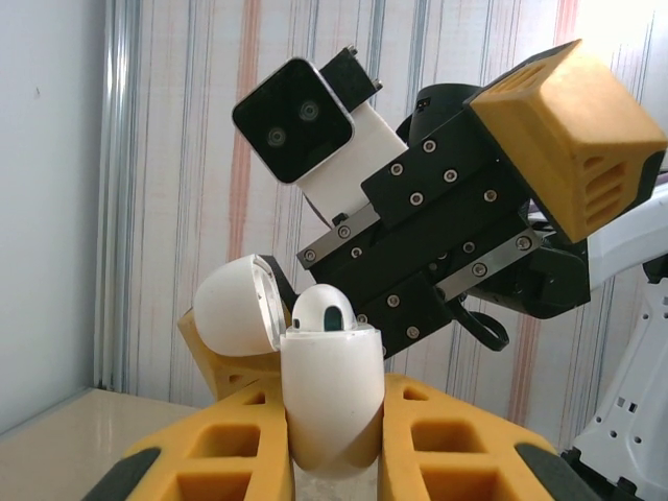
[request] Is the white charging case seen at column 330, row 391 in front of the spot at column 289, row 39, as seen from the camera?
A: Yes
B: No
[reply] A
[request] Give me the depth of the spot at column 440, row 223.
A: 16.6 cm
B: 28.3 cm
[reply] A
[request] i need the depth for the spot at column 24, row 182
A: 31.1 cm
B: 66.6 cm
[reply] B
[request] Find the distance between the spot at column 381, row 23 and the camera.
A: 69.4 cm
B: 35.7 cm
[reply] A
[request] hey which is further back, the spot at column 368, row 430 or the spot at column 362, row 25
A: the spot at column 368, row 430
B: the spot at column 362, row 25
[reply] B
